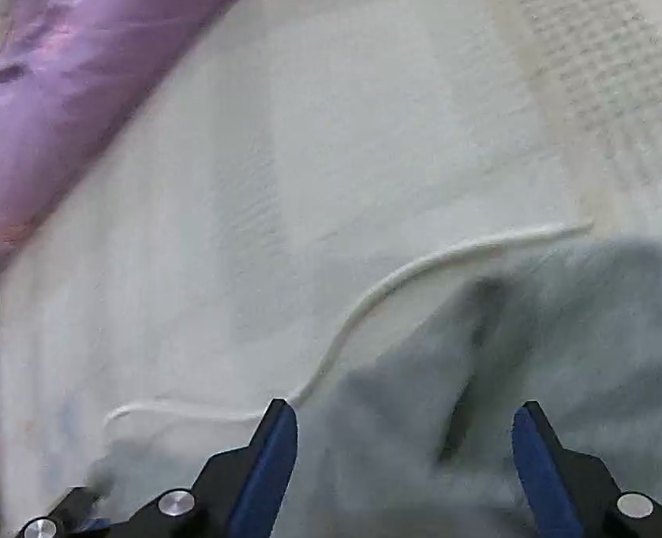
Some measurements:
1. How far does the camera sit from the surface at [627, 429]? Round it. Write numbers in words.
Five inches.
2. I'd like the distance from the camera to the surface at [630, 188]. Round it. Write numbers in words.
Six inches.
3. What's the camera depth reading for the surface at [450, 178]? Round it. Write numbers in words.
Eight inches.
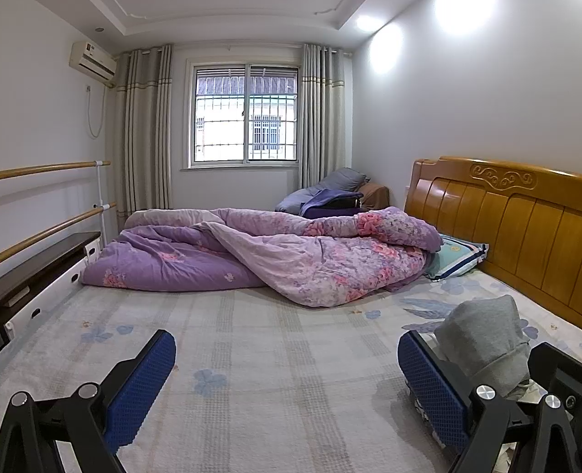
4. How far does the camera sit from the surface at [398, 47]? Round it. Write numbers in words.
Eighty-three inches.
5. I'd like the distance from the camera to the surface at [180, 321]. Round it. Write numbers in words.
Thirty-two inches.
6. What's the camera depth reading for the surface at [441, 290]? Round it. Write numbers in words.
Forty-one inches.
